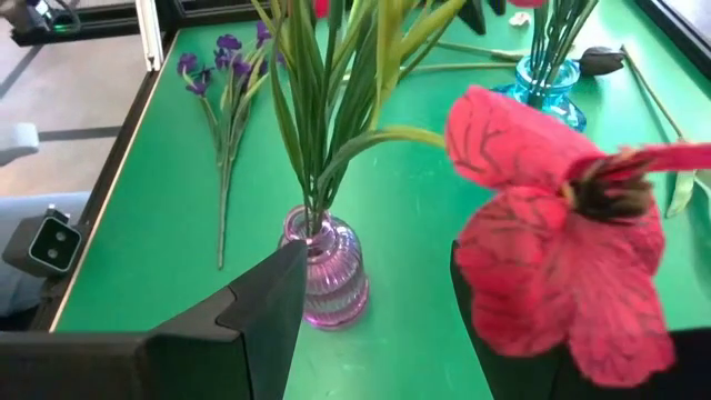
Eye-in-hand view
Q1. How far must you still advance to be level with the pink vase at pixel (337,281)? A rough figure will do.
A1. 4 inches

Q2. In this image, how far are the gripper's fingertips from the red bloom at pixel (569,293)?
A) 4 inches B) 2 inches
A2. B) 2 inches

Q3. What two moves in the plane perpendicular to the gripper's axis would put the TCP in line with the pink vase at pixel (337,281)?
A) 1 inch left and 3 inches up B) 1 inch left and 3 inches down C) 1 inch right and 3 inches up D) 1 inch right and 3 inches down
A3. B) 1 inch left and 3 inches down

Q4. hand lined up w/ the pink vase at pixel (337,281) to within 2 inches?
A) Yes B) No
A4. B) No

